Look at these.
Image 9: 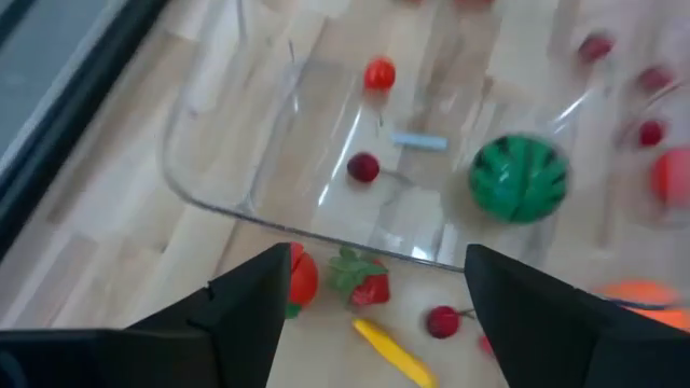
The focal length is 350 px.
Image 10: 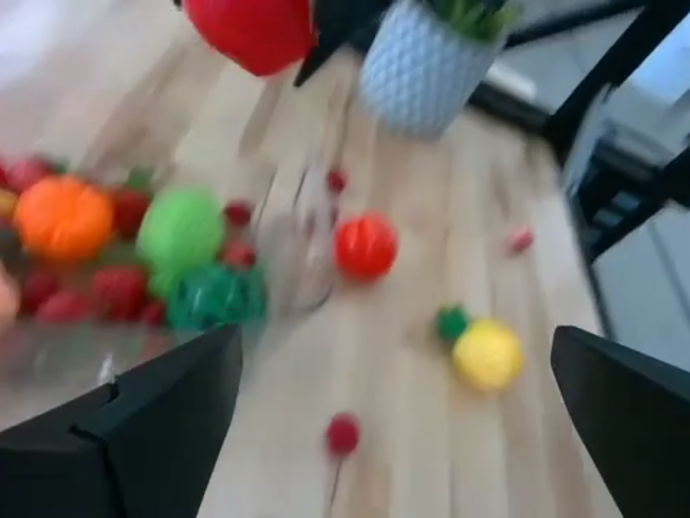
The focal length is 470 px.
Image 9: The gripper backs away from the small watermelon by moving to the left.
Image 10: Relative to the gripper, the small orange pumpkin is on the left.
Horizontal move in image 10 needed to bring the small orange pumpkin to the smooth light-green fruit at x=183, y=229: right.
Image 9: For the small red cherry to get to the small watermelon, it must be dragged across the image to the right.
